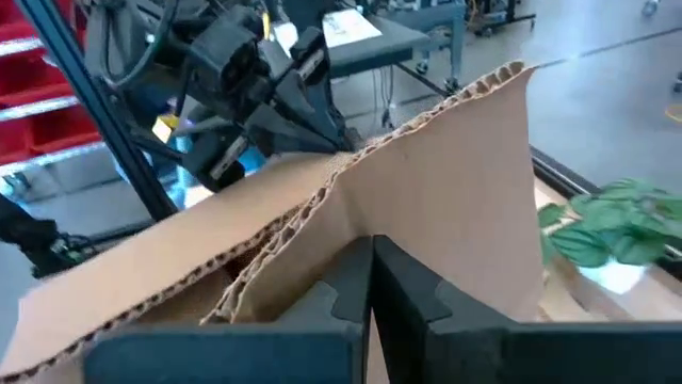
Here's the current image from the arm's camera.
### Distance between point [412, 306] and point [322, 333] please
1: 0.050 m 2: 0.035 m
2

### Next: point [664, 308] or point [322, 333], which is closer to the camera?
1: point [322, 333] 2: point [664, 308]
1

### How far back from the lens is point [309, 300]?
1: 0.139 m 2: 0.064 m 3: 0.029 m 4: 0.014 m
2

